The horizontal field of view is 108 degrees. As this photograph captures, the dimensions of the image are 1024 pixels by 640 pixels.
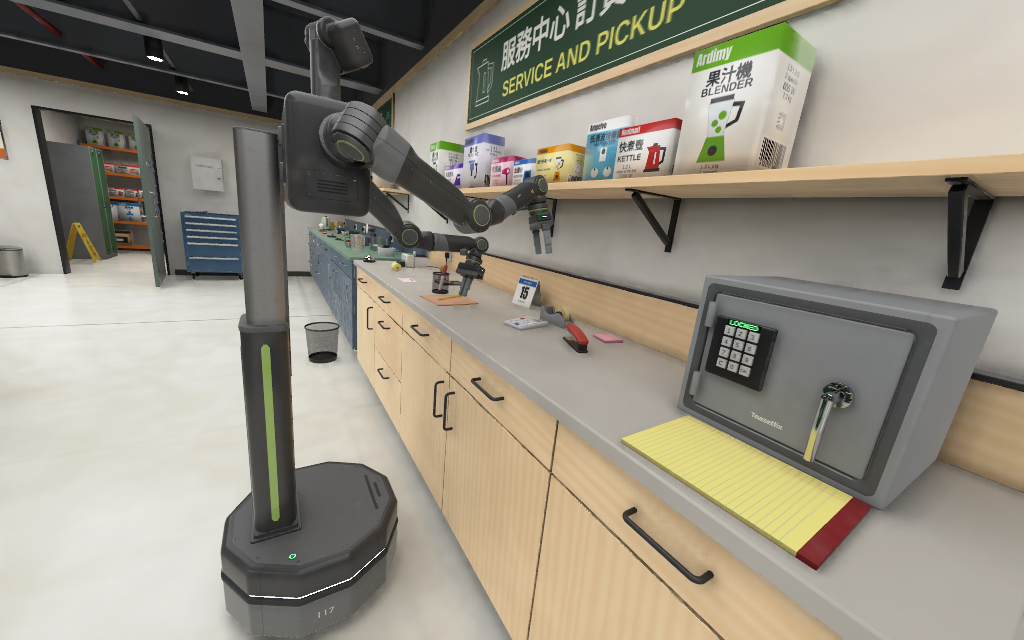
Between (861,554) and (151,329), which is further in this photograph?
(151,329)

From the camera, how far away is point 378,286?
223.1cm

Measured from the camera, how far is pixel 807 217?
3.076 feet

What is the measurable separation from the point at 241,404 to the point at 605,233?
2.39 m

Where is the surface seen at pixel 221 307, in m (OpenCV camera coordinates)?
(-3.344, -0.144, 4.348)

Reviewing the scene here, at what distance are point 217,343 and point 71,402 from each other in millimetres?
1121

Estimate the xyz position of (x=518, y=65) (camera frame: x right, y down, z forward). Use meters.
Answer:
(0.033, -1.297, 1.924)

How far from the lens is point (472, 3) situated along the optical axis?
7.691ft

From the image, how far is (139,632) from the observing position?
1.09 m

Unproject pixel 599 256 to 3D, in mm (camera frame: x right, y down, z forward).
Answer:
(357, -259, 1543)

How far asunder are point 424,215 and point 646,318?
2.50 meters

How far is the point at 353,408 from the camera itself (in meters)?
2.43

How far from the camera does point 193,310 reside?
13.565 feet

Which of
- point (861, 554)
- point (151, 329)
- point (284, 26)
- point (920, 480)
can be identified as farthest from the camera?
point (284, 26)

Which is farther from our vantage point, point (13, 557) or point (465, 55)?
point (465, 55)

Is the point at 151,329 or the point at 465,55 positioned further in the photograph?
the point at 151,329

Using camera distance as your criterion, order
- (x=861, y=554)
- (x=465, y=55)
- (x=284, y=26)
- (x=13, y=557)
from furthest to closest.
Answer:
(x=284, y=26) > (x=465, y=55) > (x=13, y=557) > (x=861, y=554)

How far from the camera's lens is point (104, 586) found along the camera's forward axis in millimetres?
1208

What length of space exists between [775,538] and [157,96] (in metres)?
7.78

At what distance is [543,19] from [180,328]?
157.85 inches

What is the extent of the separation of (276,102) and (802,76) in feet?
23.63

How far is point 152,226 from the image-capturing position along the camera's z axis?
4.82 meters

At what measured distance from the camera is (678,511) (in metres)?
0.56
